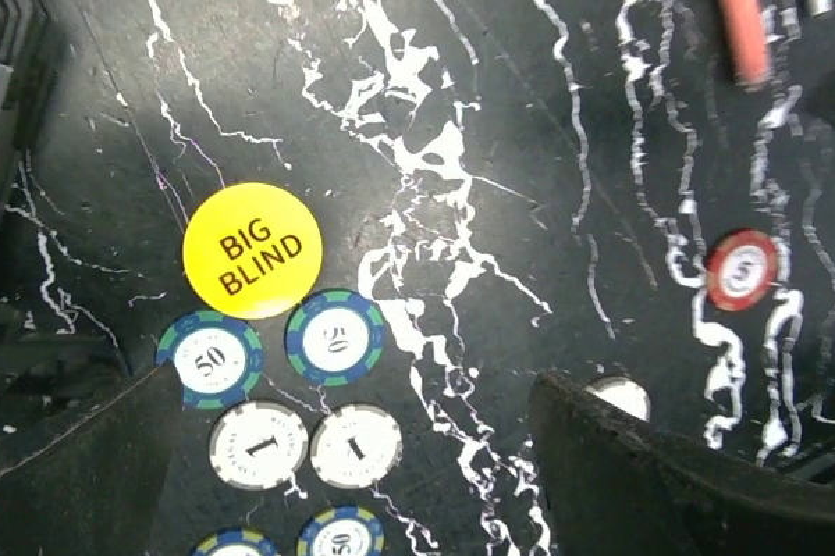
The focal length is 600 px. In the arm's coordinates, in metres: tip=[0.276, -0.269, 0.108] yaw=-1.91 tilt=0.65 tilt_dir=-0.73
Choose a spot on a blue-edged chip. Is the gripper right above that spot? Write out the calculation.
Blue-edged chip: pixel (212, 348)
Where the gripper would land: (289, 293)
Error right in the picture ~ -0.030 m
Error up in the picture ~ -0.021 m
Picture right, in the arm's axes = (cos(yaw), sin(yaw)) = (cos(-1.91), sin(-1.91)) = (-0.333, -0.943)
Picture up, in the arm's axes = (-sin(yaw), cos(yaw)) = (0.943, -0.333)
Move = error right * picture right + error up * picture up = -0.030 * (-0.333, -0.943) + (-0.021) * (0.943, -0.333) = (-0.010, 0.035) m
Target = tip + move = (0.276, -0.269) + (-0.010, 0.035) = (0.266, -0.234) m
Length of the move = sqrt((-0.010)**2 + 0.035**2) = 0.036 m
Lined up (within 0.02 m)? 0.036 >= 0.02, so no
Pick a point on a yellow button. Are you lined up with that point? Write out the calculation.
Yellow button: pixel (253, 234)
Where the gripper would land: (289, 293)
Error right in the picture ~ -0.012 m
Error up in the picture ~ 0.023 m
Picture right, in the arm's axes = (cos(yaw), sin(yaw)) = (cos(-1.91), sin(-1.91)) = (-0.333, -0.943)
Picture up, in the arm's axes = (-sin(yaw), cos(yaw)) = (0.943, -0.333)
Move = error right * picture right + error up * picture up = -0.012 * (-0.333, -0.943) + 0.023 * (0.943, -0.333) = (0.026, 0.004) m
Target = tip + move = (0.276, -0.269) + (0.026, 0.004) = (0.302, -0.265) m
Length of the move = sqrt(0.026**2 + 0.004**2) = 0.026 m
Lined up (within 0.02 m)? 0.026 >= 0.02, so no
